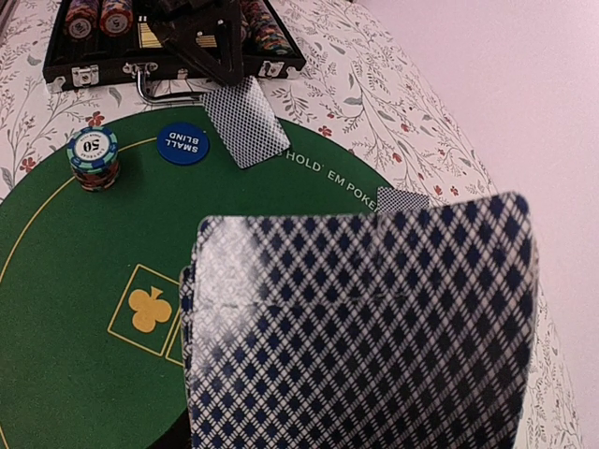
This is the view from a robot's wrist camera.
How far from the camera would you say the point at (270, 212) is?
0.280 m.

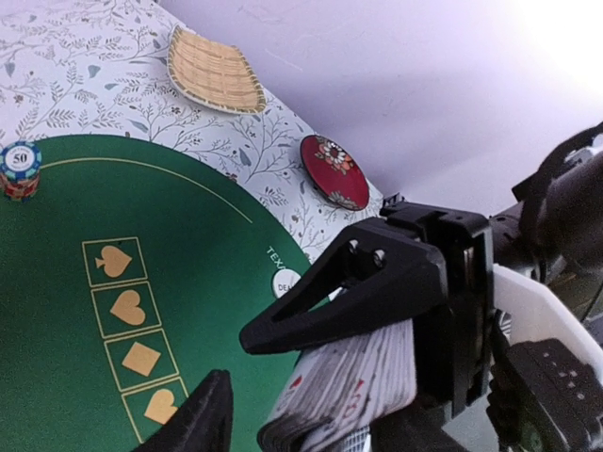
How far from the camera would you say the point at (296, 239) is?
0.423 m.

